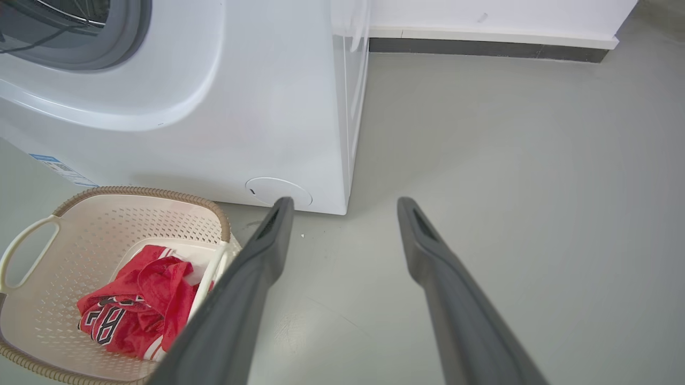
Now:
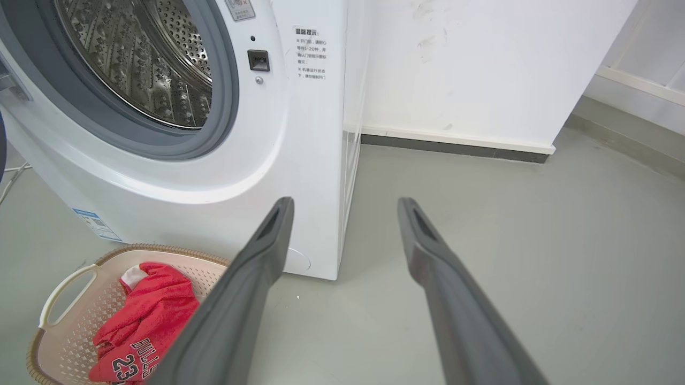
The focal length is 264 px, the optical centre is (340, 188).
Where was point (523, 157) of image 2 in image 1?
[575, 55]
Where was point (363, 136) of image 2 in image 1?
[371, 40]
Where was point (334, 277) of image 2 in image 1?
[342, 211]
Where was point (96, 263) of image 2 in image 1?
[55, 213]
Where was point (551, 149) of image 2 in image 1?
[613, 43]
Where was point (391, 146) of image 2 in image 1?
[407, 51]
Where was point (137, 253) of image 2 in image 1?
[103, 198]
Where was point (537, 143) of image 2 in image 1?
[595, 35]
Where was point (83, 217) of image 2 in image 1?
[45, 163]
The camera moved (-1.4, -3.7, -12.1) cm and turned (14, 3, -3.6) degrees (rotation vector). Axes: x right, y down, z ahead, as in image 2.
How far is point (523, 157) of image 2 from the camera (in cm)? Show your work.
In image 1: (575, 55)
Lens distortion: too large to triangulate
Depth by eye ≈ 94.9 cm
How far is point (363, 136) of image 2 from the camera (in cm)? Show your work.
In image 1: (371, 40)
Lens distortion: small
Without the rotation = (371, 40) rotated by (-14, -3, 3.6) degrees = (361, 118)
Disparity in y = 118 − 136 = -18 px
Pixels from centre = 118 − 188 = -70 px
Depth = (focal length × move down − pixels from centre × move ahead) ÷ disparity = (264 × (-3.7) − (-70) × (-12.1)) ÷ (-18) = (-976.8 − 847) ÷ (-18) = -1823.8 ÷ (-18) = 101.3 cm
